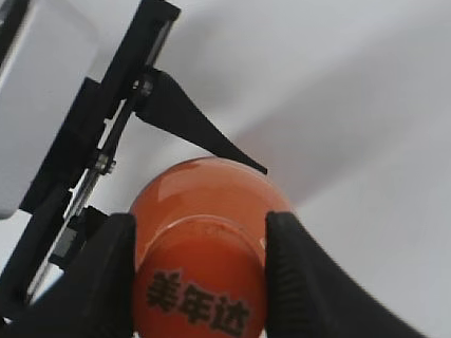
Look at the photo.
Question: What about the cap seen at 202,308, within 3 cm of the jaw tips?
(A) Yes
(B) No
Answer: (A) Yes

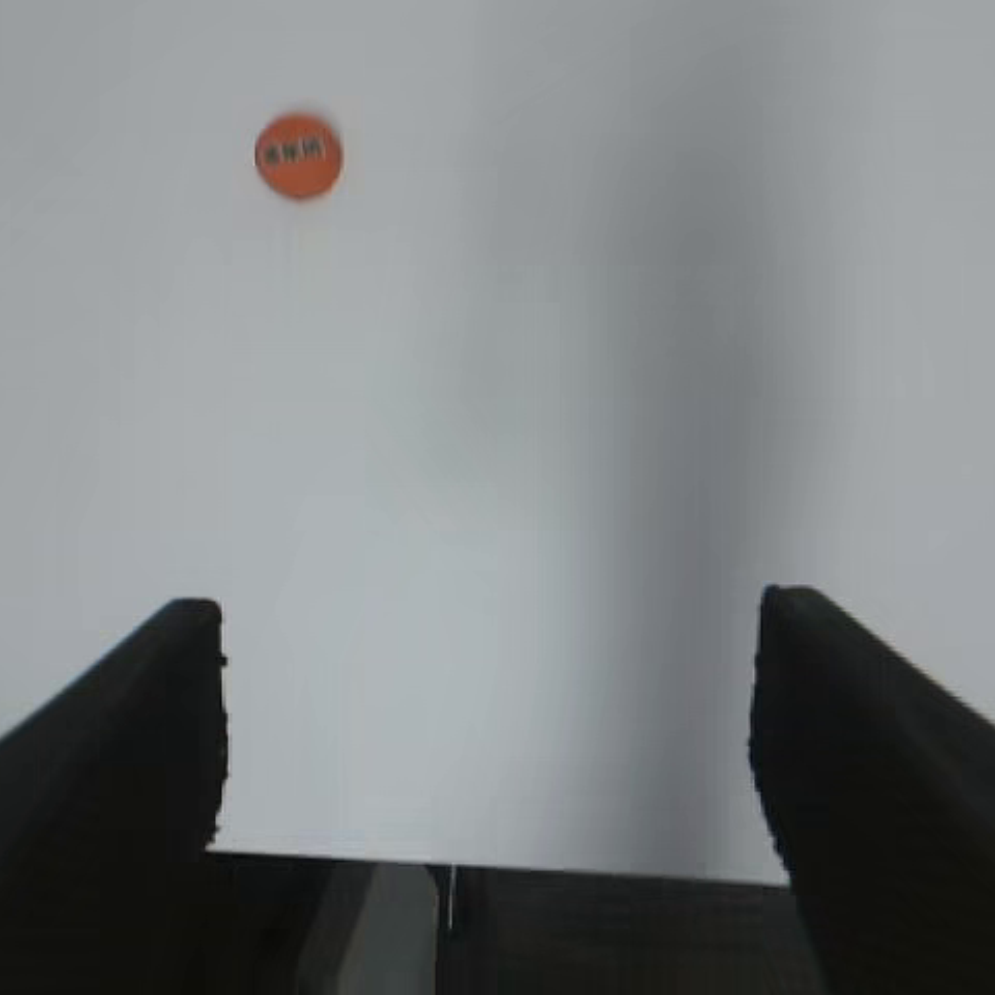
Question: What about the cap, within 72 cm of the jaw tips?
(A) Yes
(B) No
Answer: (A) Yes

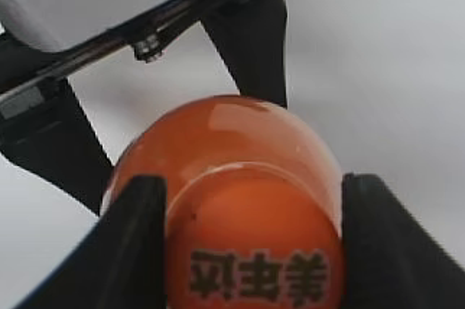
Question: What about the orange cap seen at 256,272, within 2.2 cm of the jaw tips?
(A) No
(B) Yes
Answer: (B) Yes

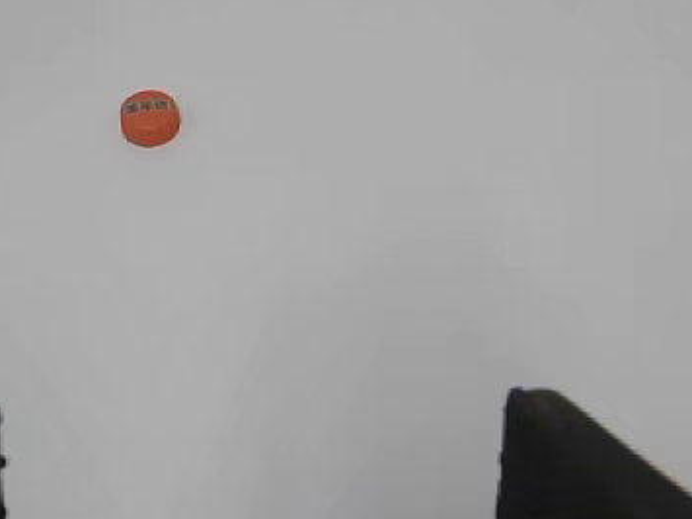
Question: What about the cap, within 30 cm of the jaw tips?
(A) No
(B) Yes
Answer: (A) No

